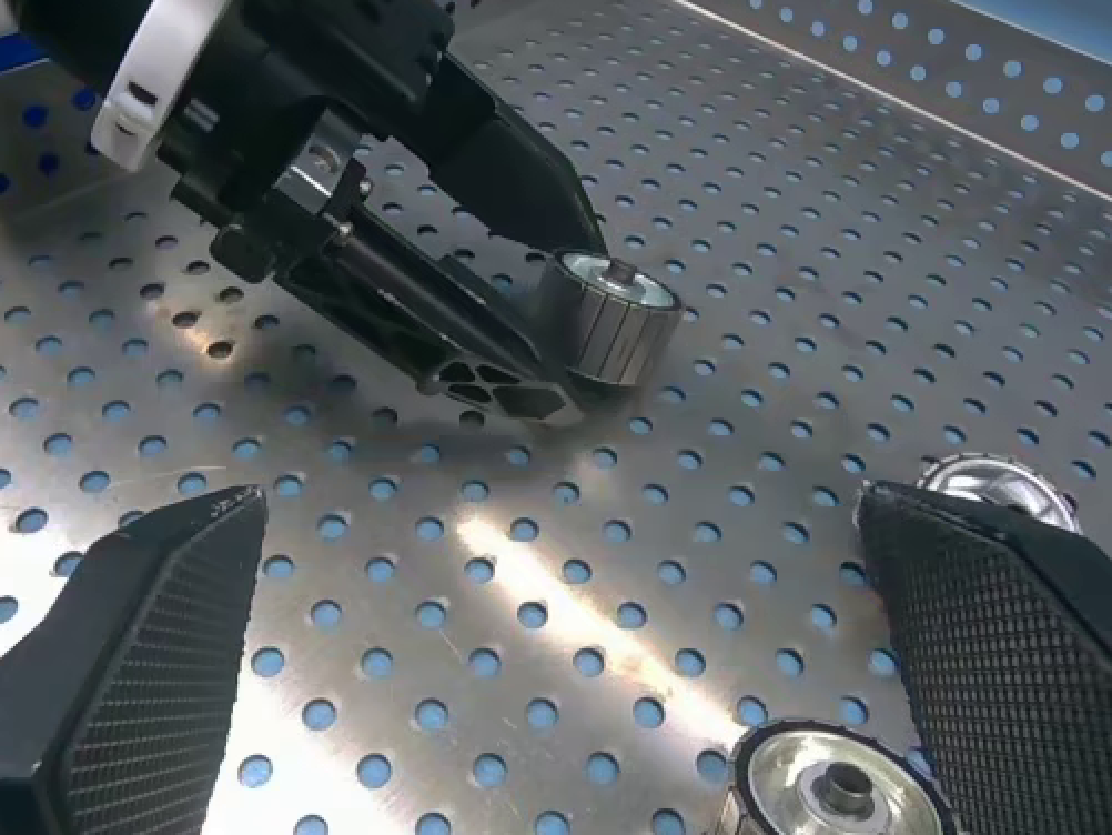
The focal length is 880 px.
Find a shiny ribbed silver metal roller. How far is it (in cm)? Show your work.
Position in the image: (611, 316)
Endpoints: (539, 284), (663, 351)
Apparent size = sqrt((663 - 539)^2 + (351 - 284)^2) = 141 px
Real size: about 3.7 cm
Distance = focal length * real size / apparent size = 880 * 3.7 / 141 = 23.1 cm
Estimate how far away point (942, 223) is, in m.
0.318
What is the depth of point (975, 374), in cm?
26.5
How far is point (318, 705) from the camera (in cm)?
17.7
